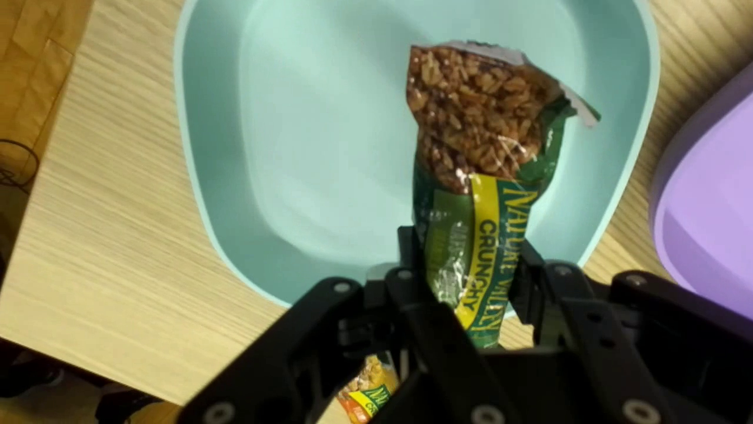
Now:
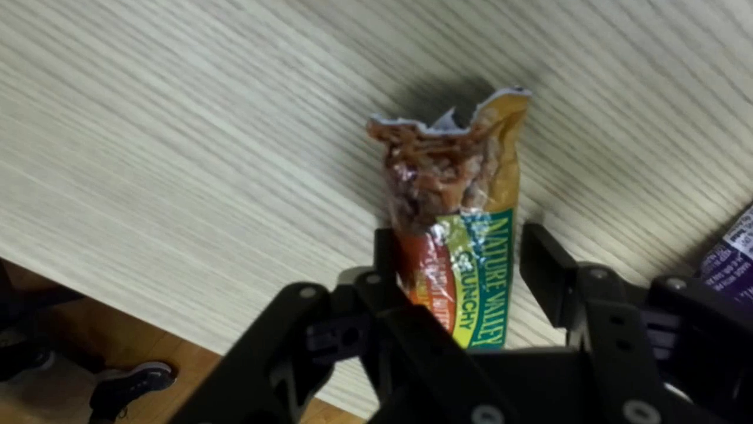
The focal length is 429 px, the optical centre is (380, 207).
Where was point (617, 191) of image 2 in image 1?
hidden
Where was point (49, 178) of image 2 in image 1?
[169, 353]
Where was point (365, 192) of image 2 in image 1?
hidden
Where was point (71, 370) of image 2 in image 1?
[78, 385]
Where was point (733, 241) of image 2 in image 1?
hidden
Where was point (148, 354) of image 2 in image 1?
hidden
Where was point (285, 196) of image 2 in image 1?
hidden
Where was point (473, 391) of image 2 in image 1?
on the gripper
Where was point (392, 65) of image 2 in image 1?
hidden
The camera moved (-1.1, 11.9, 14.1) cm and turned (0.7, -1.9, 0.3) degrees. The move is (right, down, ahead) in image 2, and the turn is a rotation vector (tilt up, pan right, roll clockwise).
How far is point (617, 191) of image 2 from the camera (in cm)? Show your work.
Same point in image 1: hidden, so can't triangulate
Depth: about 15.5 cm
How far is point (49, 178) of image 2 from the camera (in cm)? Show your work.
Same point in image 1: (169, 353)
Lens distortion: small
With the camera's turn undone = (169, 353) rotated by (-0.7, 1.9, -0.3) degrees = (186, 358)
Shift in y = 358 - 178 = 180 px
Pixels from centre = 358 - 207 = 151 px
Depth = (focal length * move down - pixels from centre * move ahead) / shift = (429 * 11.9 - 151 * 14.1) / 180 = (5105.1 - 2129.1) / 180 = 2976 / 180 = 16.5 cm
